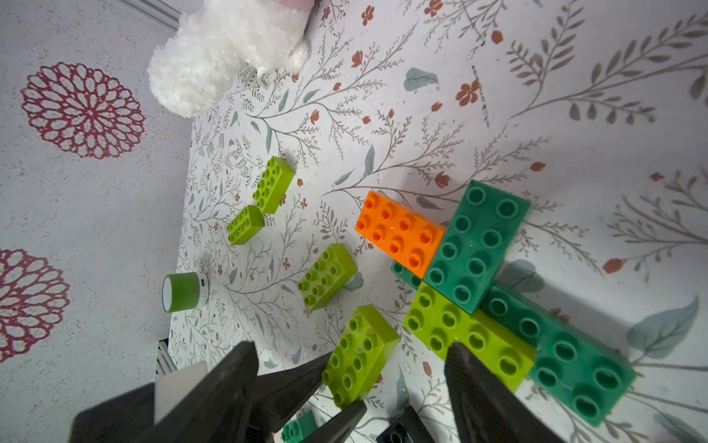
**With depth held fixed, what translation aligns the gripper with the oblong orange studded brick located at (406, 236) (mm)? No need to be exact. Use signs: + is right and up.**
+36, +3

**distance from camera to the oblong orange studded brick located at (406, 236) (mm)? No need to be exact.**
166

